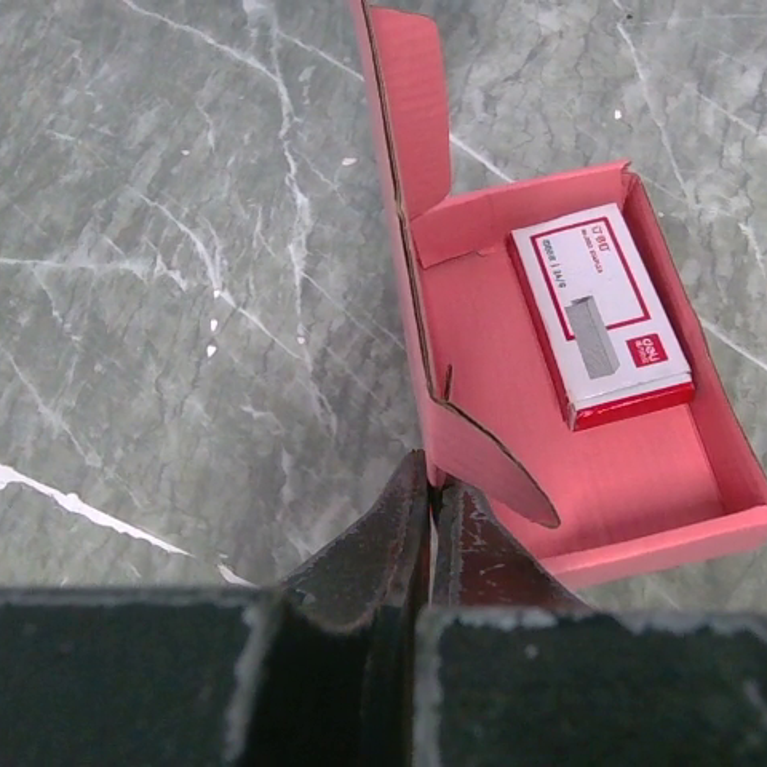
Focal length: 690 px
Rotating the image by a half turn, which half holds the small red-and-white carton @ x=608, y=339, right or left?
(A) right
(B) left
(B) left
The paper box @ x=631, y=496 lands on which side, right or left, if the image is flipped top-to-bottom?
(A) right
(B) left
(A) right
